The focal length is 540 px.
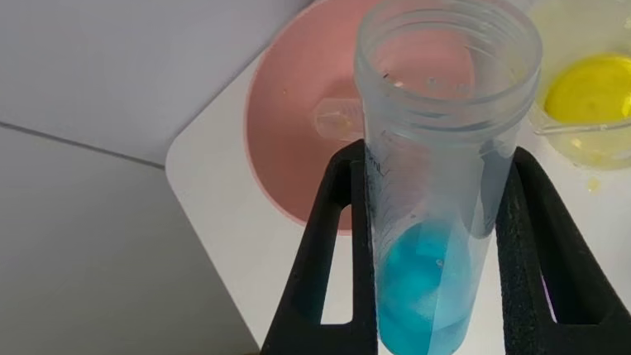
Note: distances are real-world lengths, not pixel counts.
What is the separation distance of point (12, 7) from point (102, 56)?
6.4cm

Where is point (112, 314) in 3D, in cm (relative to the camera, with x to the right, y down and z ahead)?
(-23.4, 16.0, 65.6)

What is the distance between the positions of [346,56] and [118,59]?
6.01 inches

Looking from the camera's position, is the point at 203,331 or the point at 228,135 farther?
the point at 203,331

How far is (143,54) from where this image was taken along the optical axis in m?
0.383

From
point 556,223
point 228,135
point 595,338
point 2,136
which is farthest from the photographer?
point 228,135

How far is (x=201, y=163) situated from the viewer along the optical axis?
45.6cm

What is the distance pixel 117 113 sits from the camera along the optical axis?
414mm

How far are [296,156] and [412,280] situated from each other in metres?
0.242

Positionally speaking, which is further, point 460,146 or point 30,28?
point 30,28

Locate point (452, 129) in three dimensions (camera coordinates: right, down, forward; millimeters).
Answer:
(25, -9, 94)

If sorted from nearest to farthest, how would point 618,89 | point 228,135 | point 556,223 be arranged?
point 556,223 < point 618,89 < point 228,135

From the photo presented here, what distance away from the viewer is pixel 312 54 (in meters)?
0.358

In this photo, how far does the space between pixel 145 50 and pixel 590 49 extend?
0.292 meters

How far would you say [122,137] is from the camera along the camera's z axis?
436 mm

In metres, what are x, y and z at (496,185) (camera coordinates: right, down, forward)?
(0.037, 0.002, 0.106)

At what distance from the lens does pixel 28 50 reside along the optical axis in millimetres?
336

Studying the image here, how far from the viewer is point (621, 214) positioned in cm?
29.8

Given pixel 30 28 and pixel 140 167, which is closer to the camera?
pixel 30 28

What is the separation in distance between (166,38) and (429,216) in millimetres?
318

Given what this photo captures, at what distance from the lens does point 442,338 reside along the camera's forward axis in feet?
0.455

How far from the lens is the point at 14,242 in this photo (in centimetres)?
46.1

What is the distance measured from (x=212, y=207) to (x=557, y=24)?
292 millimetres
